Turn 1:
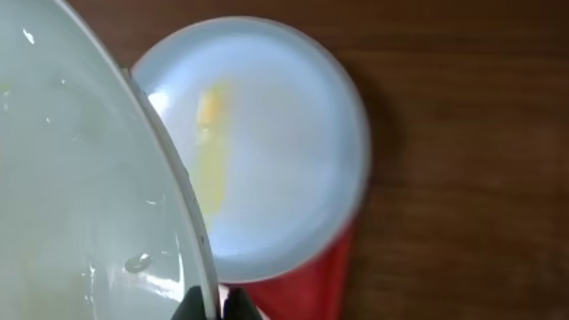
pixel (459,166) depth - 0.348 metres.
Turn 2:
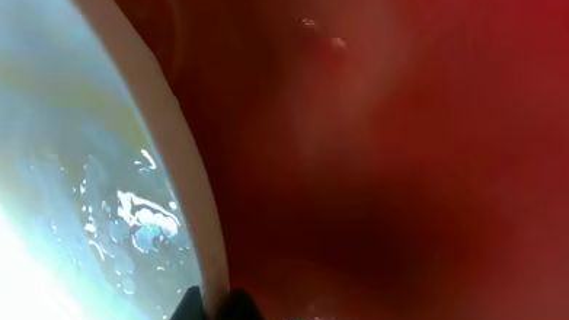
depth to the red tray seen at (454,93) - 0.076 metres.
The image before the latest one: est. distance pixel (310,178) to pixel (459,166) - 0.102 metres.
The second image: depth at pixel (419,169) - 0.082 metres.
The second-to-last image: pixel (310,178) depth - 0.349 metres.
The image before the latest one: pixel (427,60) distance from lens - 0.359 metres.
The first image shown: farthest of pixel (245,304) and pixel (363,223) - Pixel (363,223).
